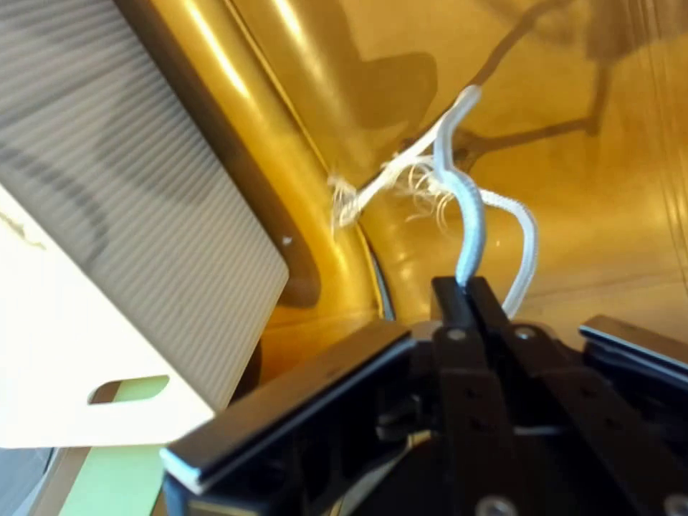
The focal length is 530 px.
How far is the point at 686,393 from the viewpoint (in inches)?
4.21

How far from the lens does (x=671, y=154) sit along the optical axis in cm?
30.6

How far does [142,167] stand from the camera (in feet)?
1.105

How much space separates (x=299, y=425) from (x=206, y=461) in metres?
0.019

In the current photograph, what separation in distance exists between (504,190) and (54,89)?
27.8 cm

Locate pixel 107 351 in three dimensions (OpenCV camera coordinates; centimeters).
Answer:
(-21.5, 8.5, 49.3)

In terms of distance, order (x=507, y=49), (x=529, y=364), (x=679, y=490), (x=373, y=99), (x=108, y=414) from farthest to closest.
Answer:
(x=108, y=414) → (x=373, y=99) → (x=507, y=49) → (x=529, y=364) → (x=679, y=490)

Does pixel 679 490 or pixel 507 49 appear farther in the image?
pixel 507 49

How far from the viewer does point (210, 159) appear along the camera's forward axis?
39.4 centimetres

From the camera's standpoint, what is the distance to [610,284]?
350mm

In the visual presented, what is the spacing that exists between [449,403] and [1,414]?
20.51 inches

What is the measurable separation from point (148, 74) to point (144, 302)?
0.515 feet

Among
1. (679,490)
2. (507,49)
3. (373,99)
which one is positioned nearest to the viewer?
(679,490)

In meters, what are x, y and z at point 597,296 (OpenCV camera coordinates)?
(0.175, 0.026, 0.353)

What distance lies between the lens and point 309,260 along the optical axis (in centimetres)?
43.5

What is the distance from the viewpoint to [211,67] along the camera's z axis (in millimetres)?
357

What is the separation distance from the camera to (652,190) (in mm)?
321

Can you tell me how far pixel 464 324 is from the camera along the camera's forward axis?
0.440ft

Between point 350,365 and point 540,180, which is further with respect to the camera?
point 540,180

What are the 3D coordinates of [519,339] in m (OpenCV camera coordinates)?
(0.043, 0.020, 0.125)

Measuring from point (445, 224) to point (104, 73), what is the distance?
0.799 ft

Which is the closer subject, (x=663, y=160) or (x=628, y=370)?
(x=628, y=370)

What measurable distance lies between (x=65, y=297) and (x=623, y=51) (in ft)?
1.799
